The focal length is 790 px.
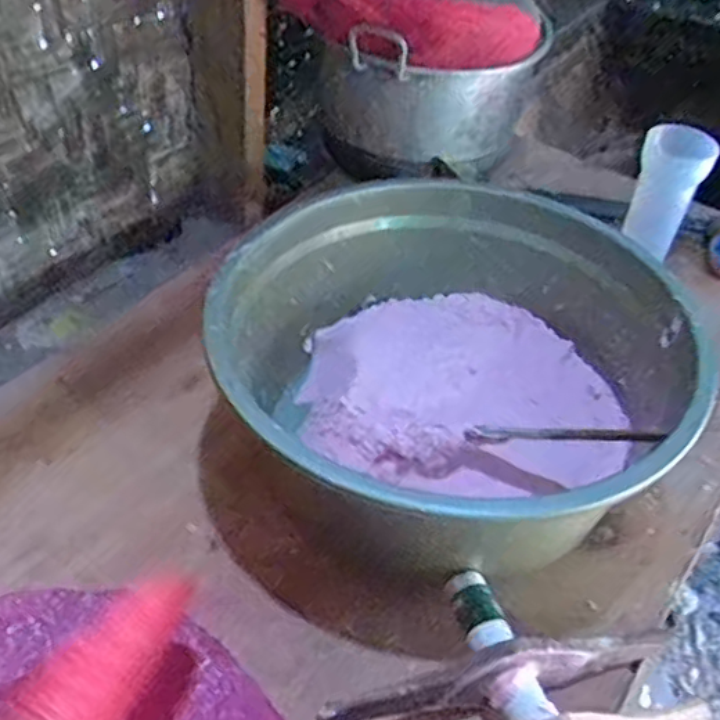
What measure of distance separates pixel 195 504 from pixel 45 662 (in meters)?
0.186

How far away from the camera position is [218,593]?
64.5cm

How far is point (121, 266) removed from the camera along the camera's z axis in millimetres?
1108

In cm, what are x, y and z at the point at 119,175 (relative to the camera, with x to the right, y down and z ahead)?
(-31.8, -24.4, 107.4)

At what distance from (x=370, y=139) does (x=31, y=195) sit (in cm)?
43.2

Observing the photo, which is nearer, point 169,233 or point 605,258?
point 605,258

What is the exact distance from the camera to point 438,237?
855 mm

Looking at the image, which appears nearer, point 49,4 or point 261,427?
point 261,427

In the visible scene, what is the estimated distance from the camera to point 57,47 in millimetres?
909

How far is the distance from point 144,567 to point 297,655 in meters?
0.154

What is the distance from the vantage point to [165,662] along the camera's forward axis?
59.4cm

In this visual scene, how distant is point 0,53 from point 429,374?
564mm

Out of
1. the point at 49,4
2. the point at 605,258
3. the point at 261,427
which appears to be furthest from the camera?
the point at 49,4

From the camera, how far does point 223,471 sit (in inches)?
28.80

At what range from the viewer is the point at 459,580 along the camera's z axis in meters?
0.631

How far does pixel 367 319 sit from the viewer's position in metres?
0.868

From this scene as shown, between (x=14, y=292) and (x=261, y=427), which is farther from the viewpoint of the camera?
(x=14, y=292)

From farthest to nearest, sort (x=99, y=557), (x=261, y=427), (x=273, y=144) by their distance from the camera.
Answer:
(x=273, y=144), (x=99, y=557), (x=261, y=427)

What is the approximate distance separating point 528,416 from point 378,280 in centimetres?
23.1

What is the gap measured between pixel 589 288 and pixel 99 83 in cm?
62.5

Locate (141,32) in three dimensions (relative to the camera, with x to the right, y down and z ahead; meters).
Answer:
(-0.262, -0.393, 0.985)

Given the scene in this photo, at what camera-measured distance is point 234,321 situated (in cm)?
68.6

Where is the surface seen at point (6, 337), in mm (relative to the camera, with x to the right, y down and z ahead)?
(-436, -28, 986)
